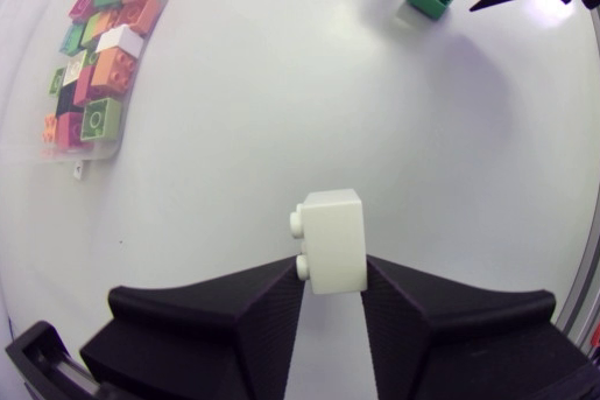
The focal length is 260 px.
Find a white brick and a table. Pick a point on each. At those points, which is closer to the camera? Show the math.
White brick: at (333, 244), depth ~ 9.5 cm
Table: at (471, 188), depth ~ 16.8 cm
Compare the depths: 9.5 < 16.8
Closer to the camera: white brick
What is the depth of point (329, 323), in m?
0.17
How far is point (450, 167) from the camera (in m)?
0.17
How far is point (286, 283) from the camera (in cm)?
7.9
